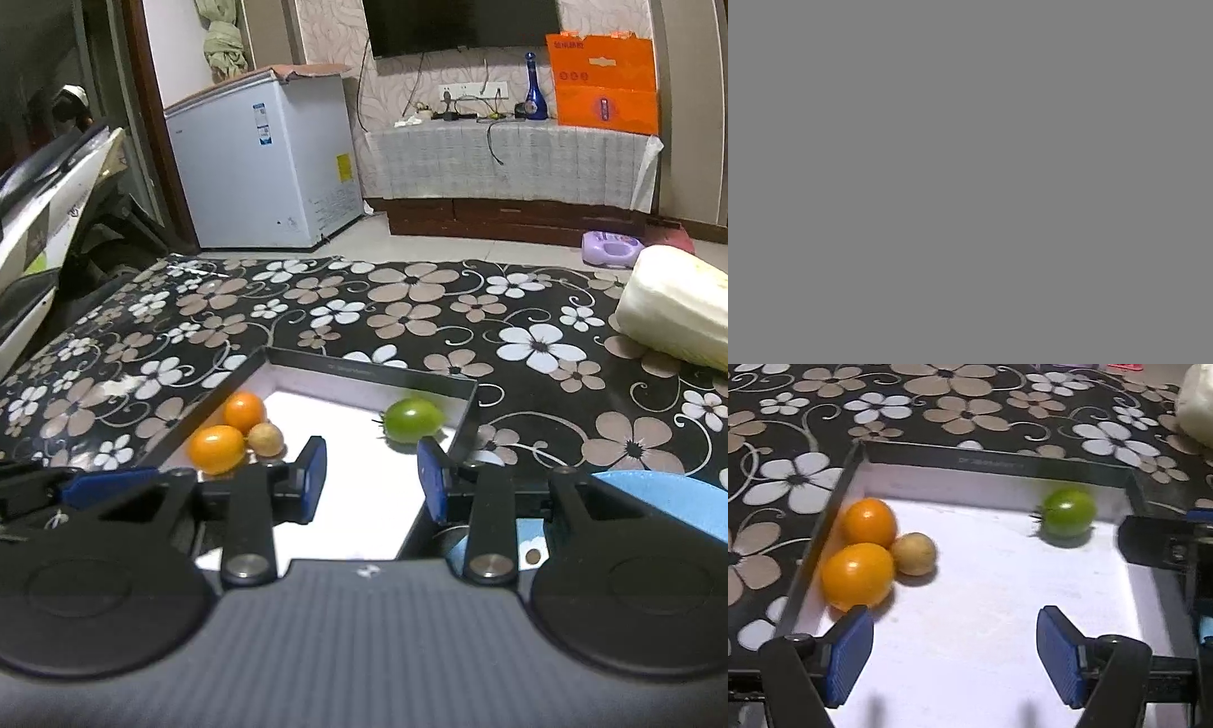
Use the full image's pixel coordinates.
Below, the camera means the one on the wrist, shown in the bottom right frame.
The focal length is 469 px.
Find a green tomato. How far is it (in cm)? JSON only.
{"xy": [1068, 510], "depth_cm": 27.1}
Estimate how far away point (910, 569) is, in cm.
24.2
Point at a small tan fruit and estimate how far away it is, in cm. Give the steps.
Pixel: (915, 554)
Opposite edges: (909, 532), (920, 577)
Apparent span = sqrt((920 - 909)^2 + (577 - 532)^2) = 46 px
Physical span: about 2.4 cm
Depth = focal length * physical span / apparent span = 469 * 2.4 / 46 = 24.5 cm
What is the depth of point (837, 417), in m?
0.38
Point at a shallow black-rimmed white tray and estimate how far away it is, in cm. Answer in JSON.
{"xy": [842, 496], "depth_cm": 25.3}
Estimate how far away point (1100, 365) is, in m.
1.66
